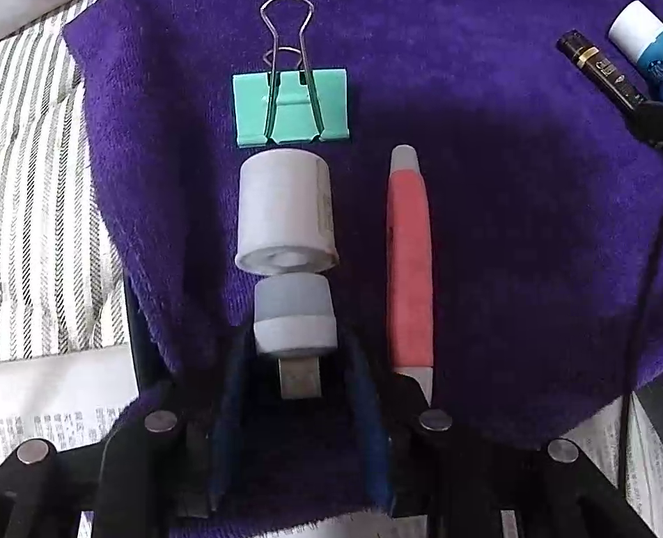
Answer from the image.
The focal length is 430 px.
The picture puts the point at (x=113, y=388) at a depth of 12.3 centimeters.
The Euclidean distance from the point at (x=578, y=242) to the point at (x=113, y=388) measures 17.9 centimeters.
Relative to the camera, the point at (x=466, y=273) sits at a depth of 14.3 centimeters.
The estimated depth of the point at (x=202, y=84) from the camera is 15.3 centimeters.
From where the picture was taken, the point at (x=339, y=214) is about 14.5 centimeters away.
The straight-line distance between the point at (x=466, y=273) and the point at (x=202, y=84) is 12.3 centimeters.
